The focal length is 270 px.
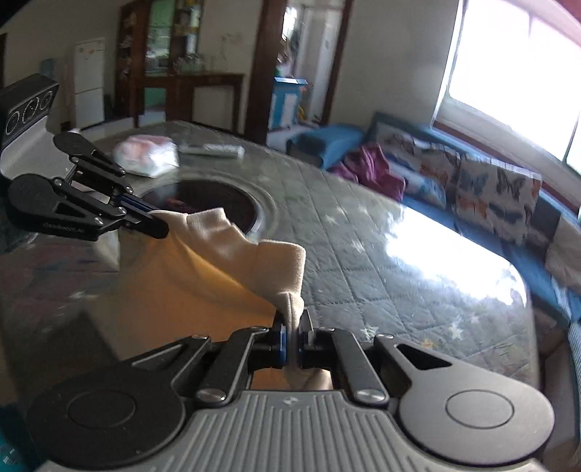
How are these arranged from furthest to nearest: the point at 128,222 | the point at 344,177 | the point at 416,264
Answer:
the point at 344,177
the point at 416,264
the point at 128,222

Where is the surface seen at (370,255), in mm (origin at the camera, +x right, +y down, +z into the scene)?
(118, 6, 387)

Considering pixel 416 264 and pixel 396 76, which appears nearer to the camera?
pixel 416 264

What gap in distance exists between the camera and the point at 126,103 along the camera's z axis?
10.080 feet

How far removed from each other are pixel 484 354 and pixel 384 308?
0.519 ft

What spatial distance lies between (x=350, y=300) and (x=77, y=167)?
32.1cm

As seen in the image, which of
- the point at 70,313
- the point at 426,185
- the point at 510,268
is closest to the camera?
the point at 70,313

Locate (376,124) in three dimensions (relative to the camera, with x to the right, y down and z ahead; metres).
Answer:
(0.587, -0.862, 1.621)

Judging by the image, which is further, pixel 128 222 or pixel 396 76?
pixel 396 76

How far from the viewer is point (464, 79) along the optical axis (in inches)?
67.13

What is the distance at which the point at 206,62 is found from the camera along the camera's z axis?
7.177 feet

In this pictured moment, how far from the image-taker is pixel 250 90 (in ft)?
7.129

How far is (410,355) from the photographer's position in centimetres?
7.9

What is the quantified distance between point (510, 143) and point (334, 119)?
162.8cm

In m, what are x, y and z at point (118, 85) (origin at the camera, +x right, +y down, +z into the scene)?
(-2.722, -2.632, 3.034)

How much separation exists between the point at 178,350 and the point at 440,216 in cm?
151.9

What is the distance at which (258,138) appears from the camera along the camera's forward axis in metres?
2.538

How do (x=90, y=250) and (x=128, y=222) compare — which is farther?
(x=90, y=250)

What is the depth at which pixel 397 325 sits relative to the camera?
29.1 centimetres

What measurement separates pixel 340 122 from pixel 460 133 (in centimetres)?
99.7

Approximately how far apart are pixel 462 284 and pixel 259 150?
0.560m

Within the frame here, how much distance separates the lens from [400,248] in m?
0.414

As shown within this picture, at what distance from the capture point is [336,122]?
1909 mm
